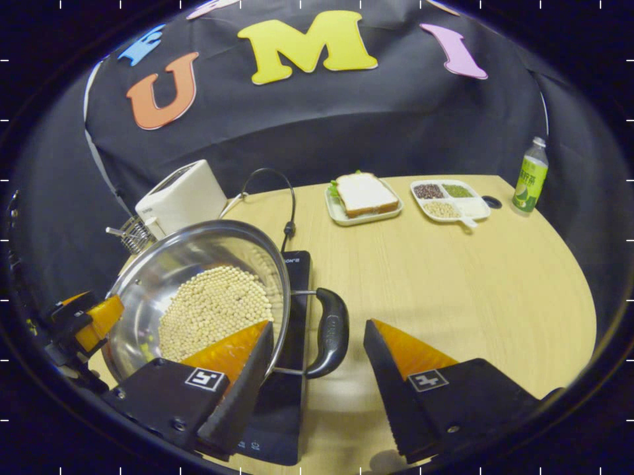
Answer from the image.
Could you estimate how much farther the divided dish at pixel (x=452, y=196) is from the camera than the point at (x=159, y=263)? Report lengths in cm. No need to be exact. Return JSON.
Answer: {"estimate_cm": 14}
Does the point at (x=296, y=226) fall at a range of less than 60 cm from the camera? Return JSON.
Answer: {"estimate": true}
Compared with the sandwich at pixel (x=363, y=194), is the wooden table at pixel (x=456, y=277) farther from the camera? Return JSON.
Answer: {"estimate": false}
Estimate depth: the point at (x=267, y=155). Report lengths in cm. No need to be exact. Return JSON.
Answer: {"estimate_cm": 59}
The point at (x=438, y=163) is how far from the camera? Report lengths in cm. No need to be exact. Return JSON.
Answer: {"estimate_cm": 59}
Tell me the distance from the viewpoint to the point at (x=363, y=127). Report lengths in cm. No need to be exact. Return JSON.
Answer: {"estimate_cm": 53}
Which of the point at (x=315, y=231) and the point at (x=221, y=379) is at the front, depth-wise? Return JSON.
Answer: {"estimate": "point at (x=221, y=379)"}
